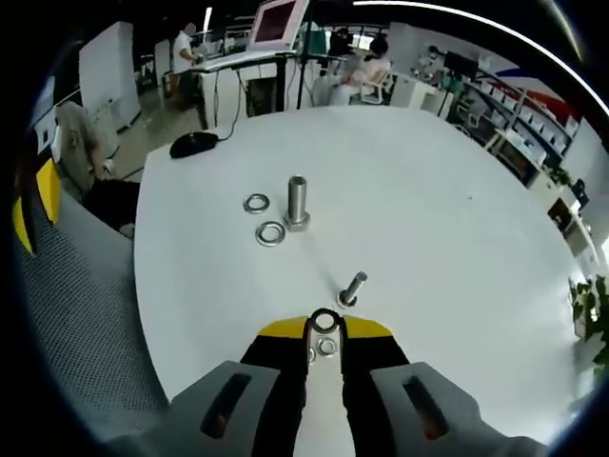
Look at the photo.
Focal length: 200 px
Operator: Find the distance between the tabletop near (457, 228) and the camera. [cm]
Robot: 28.2 cm
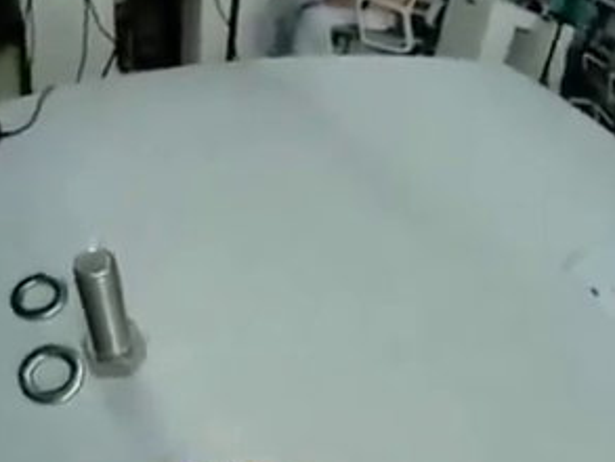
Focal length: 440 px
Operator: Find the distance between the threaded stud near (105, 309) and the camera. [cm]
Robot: 17.1 cm
